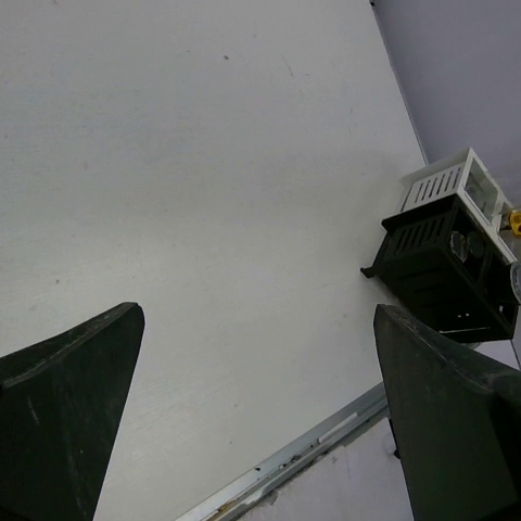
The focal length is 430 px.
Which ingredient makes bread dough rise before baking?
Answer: Yeast
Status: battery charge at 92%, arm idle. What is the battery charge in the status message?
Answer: 92%
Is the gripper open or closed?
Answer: The gripper is open.
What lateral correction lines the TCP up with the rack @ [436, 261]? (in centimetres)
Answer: right: 21.4 centimeters
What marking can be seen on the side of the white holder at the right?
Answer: A row of narrow slots
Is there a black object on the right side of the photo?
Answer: Yes, there is a black object on the right side.
